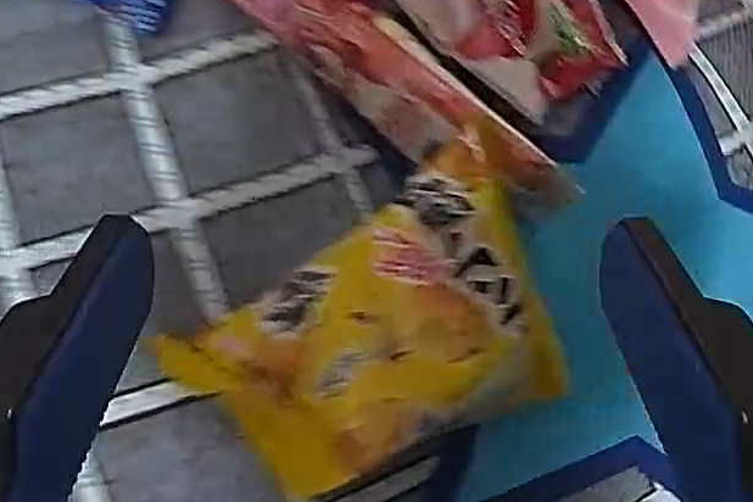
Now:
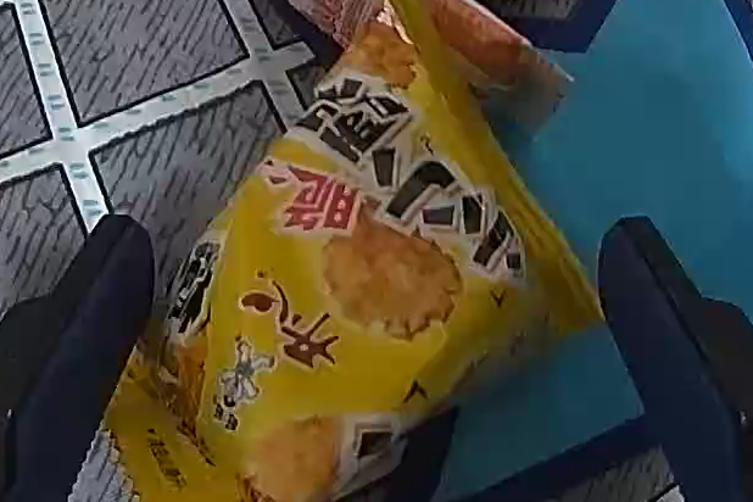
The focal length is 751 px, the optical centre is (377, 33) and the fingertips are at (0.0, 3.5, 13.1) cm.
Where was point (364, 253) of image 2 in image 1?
[443, 310]
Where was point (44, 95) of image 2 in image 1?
[154, 170]
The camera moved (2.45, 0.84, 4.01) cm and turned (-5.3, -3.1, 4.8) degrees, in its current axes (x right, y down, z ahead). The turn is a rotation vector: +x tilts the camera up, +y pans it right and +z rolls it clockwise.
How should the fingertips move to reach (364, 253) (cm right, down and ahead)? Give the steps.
Same point in image 1: (443, 310)
Lens distortion: small
Corrected for the turn = (443, 310) rotated by (5.3, 3.1, -4.8) degrees = (501, 227)
Disparity in x = 501 - 364 = 137 px
Pixels from centre = 501 - 377 = 124 px
Depth = (focal length × move right - pixels from centre × move ahead) / disparity = (751 × 2.45 - 124 × 4.01) / 137 = (1839.95 - 497.24) / 137 = 1342.71 / 137 = 9.8 cm
Right of the camera = (x - centre x) × depth / focal length = (364 - 377) × 9.8 / 751 = -0.2 cm
Down from the camera = (y - centre y) × depth / focal length = (253 - 33) × 9.8 / 751 = 2.9 cm
Offset = (right, down, depth) - fingertips = (-0.2, 2.9, 9.8) - (0.0, 3.5, 13.1) = (-0.2, -0.6, -3.3) cm
Would the fingertips close on that exact spot? maybe
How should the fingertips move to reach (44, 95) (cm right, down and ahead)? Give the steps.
Same point in image 1: (154, 170)
Lens distortion: too large to triangulate
Depth by eye ≈ 13.8 cm
Right of the camera ≈ -6.6 cm
Down from the camera ≈ 1.2 cm
Offset = (right, down, depth) - fingertips = (-6.6, 1.2, 13.8) - (0.0, 3.5, 13.1) = (-6.6, -2.3, 0.7) cm
Would the fingertips close on that exact spot? no
